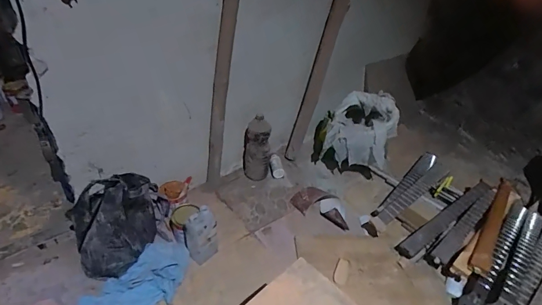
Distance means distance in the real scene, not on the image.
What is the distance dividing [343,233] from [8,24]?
2033 millimetres

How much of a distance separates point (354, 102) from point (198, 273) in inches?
36.93

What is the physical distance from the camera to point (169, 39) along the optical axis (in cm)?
103.9

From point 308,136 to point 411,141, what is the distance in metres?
0.570

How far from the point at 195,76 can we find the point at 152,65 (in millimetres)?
177

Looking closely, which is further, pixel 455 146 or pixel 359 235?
pixel 455 146

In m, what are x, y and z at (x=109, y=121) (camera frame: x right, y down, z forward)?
(-0.520, -0.100, 1.157)

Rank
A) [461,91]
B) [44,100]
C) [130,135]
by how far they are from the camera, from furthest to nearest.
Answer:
[461,91], [130,135], [44,100]

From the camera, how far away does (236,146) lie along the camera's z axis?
5.102 feet

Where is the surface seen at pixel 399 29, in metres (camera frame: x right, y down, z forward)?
(0.638, -0.612, 1.780)

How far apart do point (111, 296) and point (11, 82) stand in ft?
4.588

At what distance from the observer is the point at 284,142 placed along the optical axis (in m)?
1.704

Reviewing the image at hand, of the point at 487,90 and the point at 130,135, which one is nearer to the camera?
the point at 130,135

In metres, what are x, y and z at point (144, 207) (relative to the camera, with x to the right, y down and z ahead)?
(-0.416, 0.183, 1.182)

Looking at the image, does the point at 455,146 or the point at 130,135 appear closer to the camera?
the point at 130,135

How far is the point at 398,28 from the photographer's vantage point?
5.816 ft

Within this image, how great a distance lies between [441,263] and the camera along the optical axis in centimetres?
122.0

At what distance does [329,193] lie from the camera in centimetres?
146.2

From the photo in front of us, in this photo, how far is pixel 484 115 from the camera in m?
1.806

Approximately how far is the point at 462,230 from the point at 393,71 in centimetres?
97.4

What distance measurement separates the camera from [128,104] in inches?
45.19

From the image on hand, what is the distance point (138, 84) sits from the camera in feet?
3.613

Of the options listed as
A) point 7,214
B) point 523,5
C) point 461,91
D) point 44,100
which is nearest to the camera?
point 44,100
